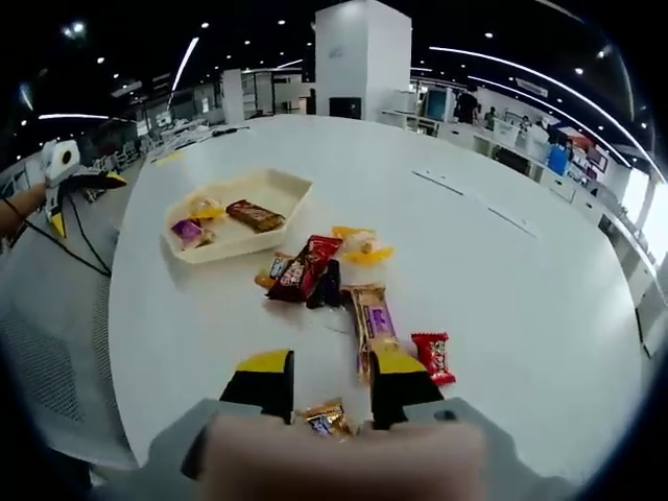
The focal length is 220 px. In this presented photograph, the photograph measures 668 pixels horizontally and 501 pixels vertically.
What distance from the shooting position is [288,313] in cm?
17.3

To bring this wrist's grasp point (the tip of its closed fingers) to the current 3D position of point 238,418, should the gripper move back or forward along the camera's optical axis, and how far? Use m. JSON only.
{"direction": "back", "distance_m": 0.079}

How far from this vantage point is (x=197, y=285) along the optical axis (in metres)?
0.191

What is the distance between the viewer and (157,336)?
14.3 centimetres

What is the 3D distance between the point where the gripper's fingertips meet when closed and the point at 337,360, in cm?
2.5

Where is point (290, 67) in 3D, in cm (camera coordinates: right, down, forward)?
(-117.6, -536.8, 450.5)

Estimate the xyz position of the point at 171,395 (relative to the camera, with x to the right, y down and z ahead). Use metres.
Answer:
(-0.121, 0.105, 0.107)

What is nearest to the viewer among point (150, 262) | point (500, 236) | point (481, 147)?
point (150, 262)

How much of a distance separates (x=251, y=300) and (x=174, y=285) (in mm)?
96

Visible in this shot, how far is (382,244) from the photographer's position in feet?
0.789

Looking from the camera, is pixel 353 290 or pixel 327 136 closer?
pixel 353 290

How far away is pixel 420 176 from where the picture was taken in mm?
408

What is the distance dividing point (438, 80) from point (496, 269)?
656.3 cm

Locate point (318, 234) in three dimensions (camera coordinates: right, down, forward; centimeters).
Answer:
(-1.5, -2.4, 25.2)

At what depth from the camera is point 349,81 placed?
2262 mm

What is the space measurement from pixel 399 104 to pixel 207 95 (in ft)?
18.401

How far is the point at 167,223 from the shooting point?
0.236 m

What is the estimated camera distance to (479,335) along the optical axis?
0.150 meters

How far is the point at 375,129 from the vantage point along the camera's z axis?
85.3cm

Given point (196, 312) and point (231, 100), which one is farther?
point (231, 100)

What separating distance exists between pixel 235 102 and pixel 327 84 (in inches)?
156.73

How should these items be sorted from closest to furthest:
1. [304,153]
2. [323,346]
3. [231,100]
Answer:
[323,346], [304,153], [231,100]

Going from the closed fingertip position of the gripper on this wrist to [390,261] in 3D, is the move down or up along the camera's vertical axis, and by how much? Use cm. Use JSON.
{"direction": "up", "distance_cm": 4.9}

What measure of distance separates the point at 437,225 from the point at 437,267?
8.6 cm

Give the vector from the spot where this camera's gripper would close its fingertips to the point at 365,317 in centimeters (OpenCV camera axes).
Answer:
(1.3, -1.0, 2.6)

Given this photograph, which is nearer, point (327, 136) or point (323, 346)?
point (323, 346)

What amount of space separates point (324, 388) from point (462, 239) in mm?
241
